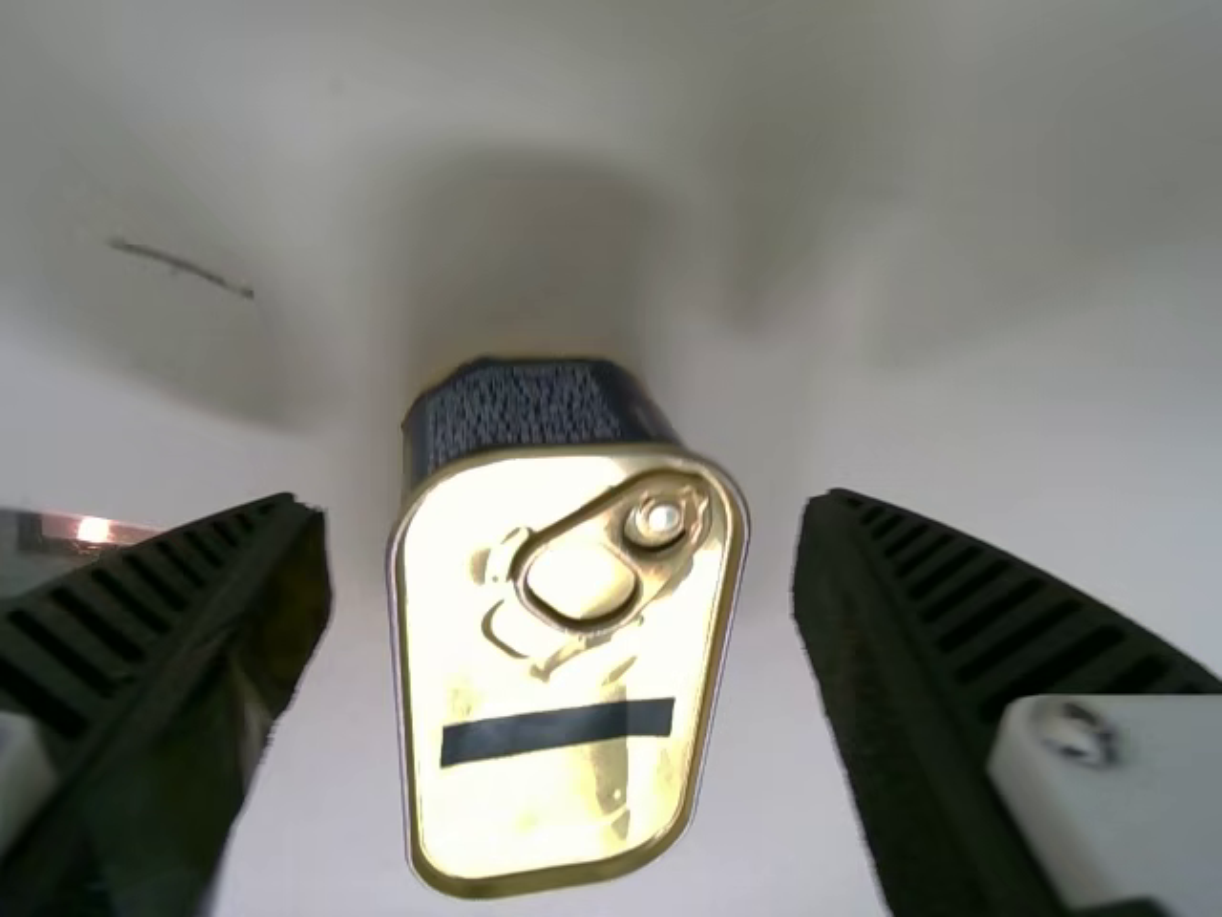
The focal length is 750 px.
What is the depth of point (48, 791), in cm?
6.3
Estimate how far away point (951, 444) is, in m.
0.177
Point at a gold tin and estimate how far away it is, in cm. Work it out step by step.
Position in the image: (516, 669)
Edge pixels: (392, 629), (728, 629)
Size in the image = 728 − 392 = 336 px
True size ≈ 5.2 cm
Distance = focal length × true size ÷ size in the image = 750 × 5.2 ÷ 336 = 11.6 cm
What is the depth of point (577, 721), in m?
0.121
